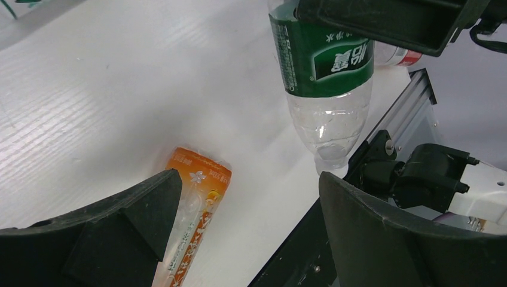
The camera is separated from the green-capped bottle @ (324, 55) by 16 cm.
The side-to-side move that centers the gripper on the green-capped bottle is 5 cm to the right.
